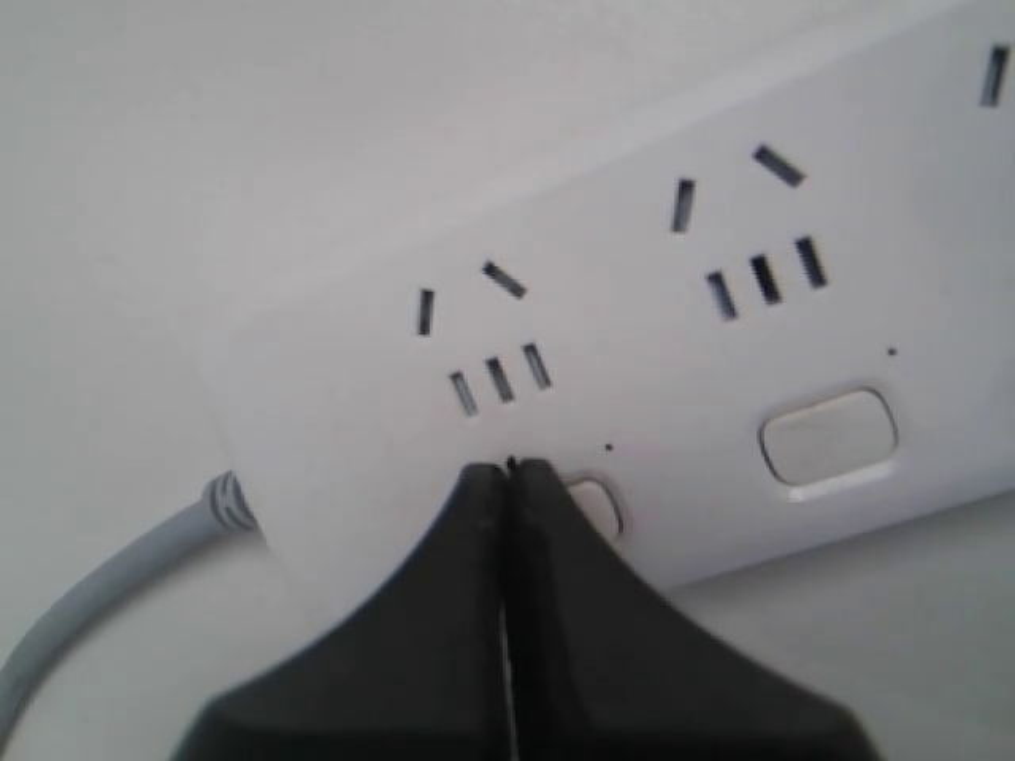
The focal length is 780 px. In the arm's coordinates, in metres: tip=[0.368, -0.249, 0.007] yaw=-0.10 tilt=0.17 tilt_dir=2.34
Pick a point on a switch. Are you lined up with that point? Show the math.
Switch: pixel (600, 504)
Spot straight below the gripper: (537, 457)
Gap right in the picture ≈ 0.012 m
Gap up in the picture ≈ 0.008 m (as if seen from straight overhead; perspective puts the point's pixel below the landing spot)
Picture right, in the arm's axes = (cos(yaw), sin(yaw)) = (cos(-0.10), sin(-0.10)) = (0.995, -0.100)
Picture up, in the arm's axes = (-sin(yaw), cos(yaw)) = (0.100, 0.995)
Move = gap right * picture right + gap up * picture up = 0.012 * (0.995, -0.100) + 0.008 * (0.100, 0.995) = (0.013, 0.007) m
New position = tip + move = (0.368, -0.249) + (0.013, 0.007) = (0.381, -0.242) m
Distance to move = sqrt(0.013^2 + 0.007^2) = 0.015 m
Lined up (within 0.02 m)? 0.015 < 0.02, so yes
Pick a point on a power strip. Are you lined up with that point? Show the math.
Power strip: pixel (666, 341)
Spot straight below the gripper: (537, 457)
Gap right in the picture ≈ 0.022 m
Gap up in the picture ≈ 0.031 m
Picture right, in the arm's axes = (cos(yaw), sin(yaw)) = (cos(-0.10), sin(-0.10)) = (0.995, -0.100)
Picture up, in the arm's axes = (-sin(yaw), cos(yaw)) = (0.100, 0.995)
Move = gap right * picture right + gap up * picture up = 0.022 * (0.995, -0.100) + 0.031 * (0.100, 0.995) = (0.025, 0.029) m
New position = tip + move = (0.368, -0.249) + (0.025, 0.029) = (0.393, -0.220) m
Distance to move = sqrt(0.025^2 + 0.029^2) = 0.038 m
Lined up (within 0.02 m)? 0.038 >= 0.02, so no
